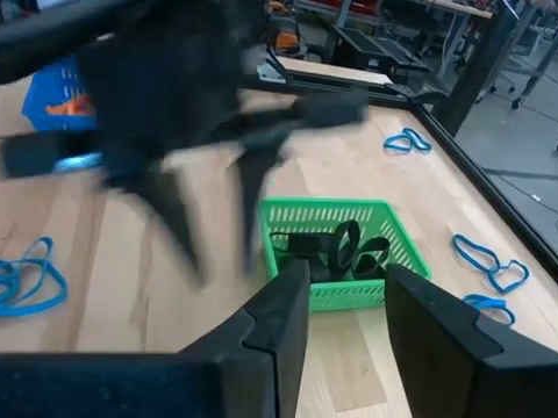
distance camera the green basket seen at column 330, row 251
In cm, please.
38

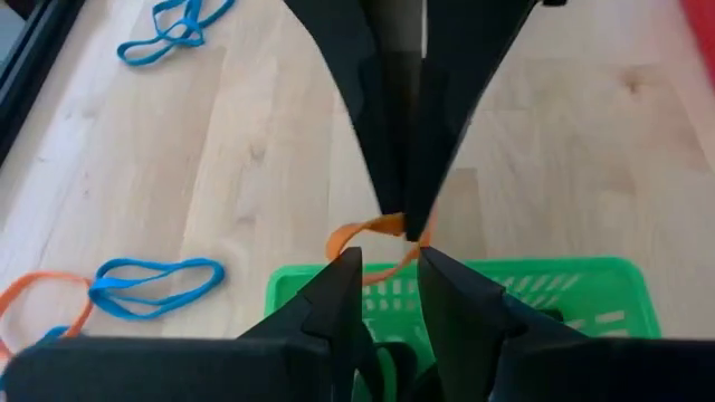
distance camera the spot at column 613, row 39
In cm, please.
26

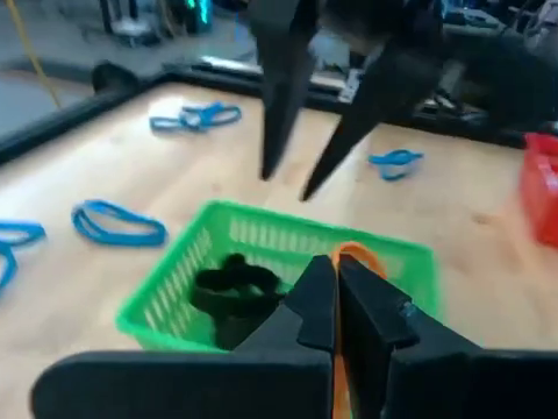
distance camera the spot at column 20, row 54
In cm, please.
336

